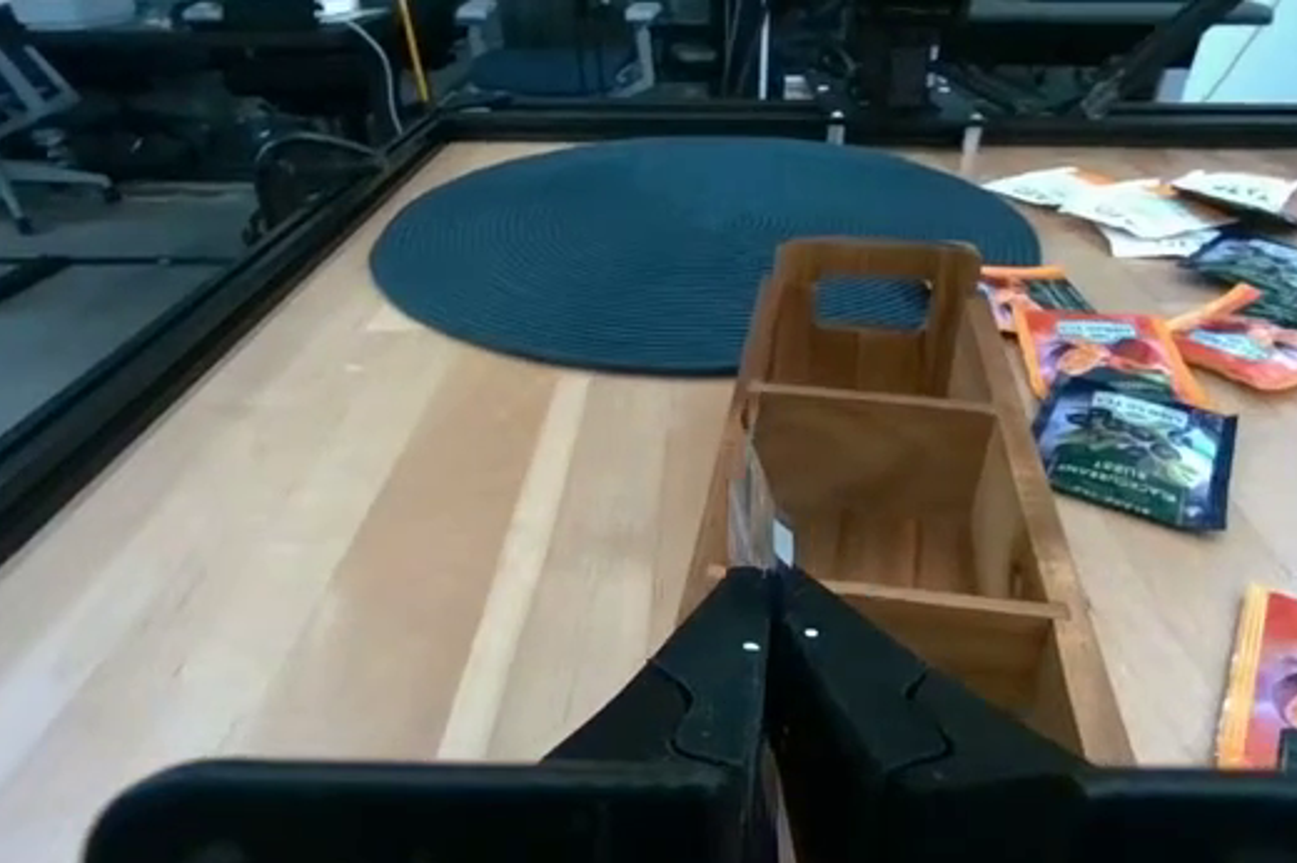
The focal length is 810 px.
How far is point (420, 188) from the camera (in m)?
0.541
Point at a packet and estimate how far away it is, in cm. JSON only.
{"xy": [1116, 347], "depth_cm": 34.1}
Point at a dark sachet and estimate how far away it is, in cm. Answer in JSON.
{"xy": [1253, 260], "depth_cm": 41.8}
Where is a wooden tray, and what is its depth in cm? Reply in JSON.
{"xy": [881, 415], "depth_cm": 22.5}
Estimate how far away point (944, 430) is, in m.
0.224
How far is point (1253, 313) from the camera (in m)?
0.363
